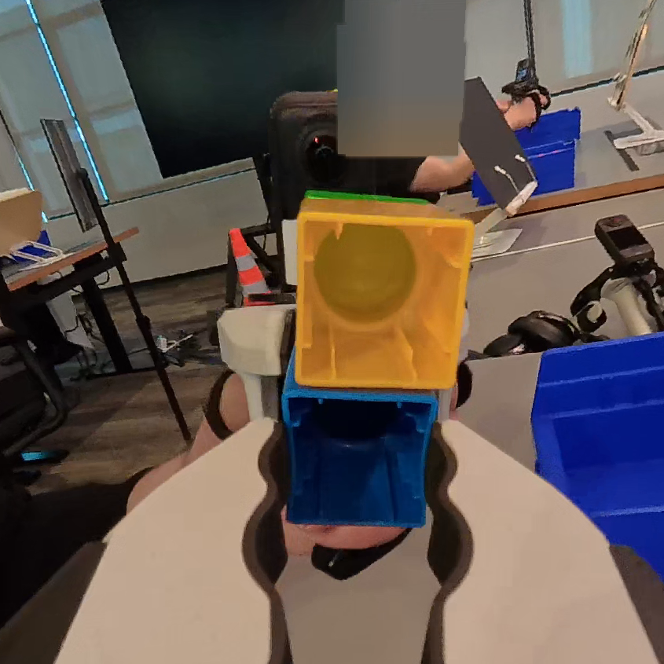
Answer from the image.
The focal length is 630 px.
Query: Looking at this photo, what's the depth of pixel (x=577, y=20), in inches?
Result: The depth is 186.7 inches.
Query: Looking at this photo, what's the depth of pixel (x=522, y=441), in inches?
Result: The depth is 22.0 inches.
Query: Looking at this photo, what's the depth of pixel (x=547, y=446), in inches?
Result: The depth is 17.5 inches.
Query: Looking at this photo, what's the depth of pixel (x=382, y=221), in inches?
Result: The depth is 4.6 inches.
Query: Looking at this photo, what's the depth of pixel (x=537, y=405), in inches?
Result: The depth is 19.2 inches.
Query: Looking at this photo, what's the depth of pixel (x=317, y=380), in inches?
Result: The depth is 4.8 inches.
